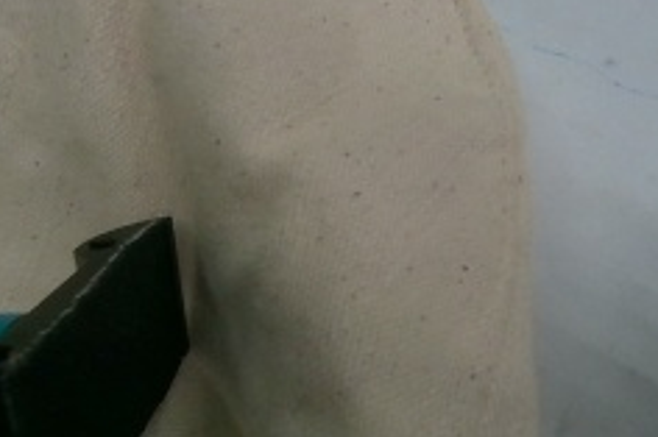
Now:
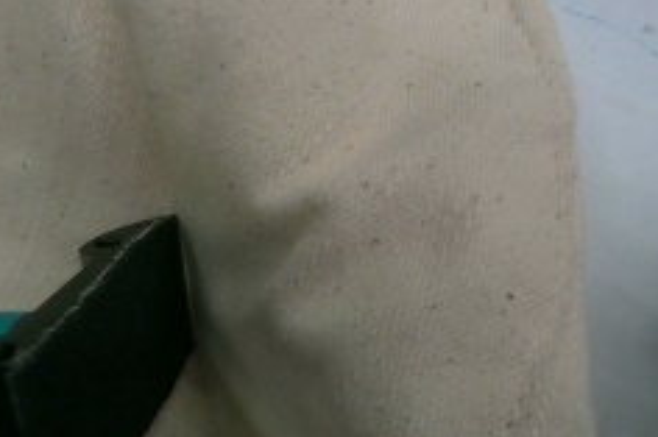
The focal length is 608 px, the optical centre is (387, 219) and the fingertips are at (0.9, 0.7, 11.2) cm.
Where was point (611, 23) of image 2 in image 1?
[576, 58]
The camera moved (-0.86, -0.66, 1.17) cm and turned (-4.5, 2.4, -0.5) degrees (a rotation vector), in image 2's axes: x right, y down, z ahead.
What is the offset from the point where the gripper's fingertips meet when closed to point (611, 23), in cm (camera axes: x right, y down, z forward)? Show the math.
Match in image 1: (576, 58)
Lens distortion: small
Corrected for the turn = (576, 58) rotated by (4.5, -2.4, 0.5) degrees = (554, 10)
Disparity in x = 554 - 611 = -57 px
Pixels from centre = 554 - 387 = 167 px
Depth = (focal length × move right - pixels from centre × move ahead) / disparity = (608 × (-0.86) - 167 × 1.17) / (-57) = (-522.88 - 195.39) / (-57) = -718.27 / (-57) = 12.6 cm
Right of the camera = (x - centre x) × depth / focal length = (611 - 387) × 12.6 / 608 = 4.6 cm
Down from the camera = (y - centre y) × depth / focal length = (23 - 219) × 12.6 / 608 = -4.1 cm
From the fingertips = (right, down, depth) - fingertips = (4.6, -4.1, 12.6) - (0.9, 0.7, 11.2) = (3.7, -4.8, 1.4) cm
Would the fingertips close on that exact spot? no
